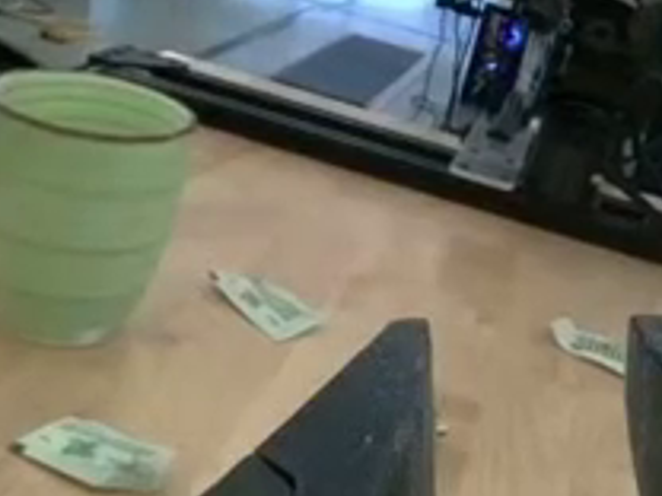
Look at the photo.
For the point at (294, 290) versus the point at (109, 338), the deeper object is the point at (294, 290).
Of the point at (485, 186) and the point at (122, 265), the more distant from the viewpoint is the point at (485, 186).
Comparing the point at (211, 252) and the point at (103, 4), the more distant object is the point at (103, 4).
The real-world distance between the point at (109, 338) and the point at (122, 265) is approximately 5 centimeters.
Measured from the camera, the point at (288, 46) is 475 centimeters away.
Measured point to point, the point at (103, 4) and the point at (288, 46) are 88 centimeters apart.
The point at (211, 252) lies at a distance from the point at (485, 186) of about 25 centimeters.
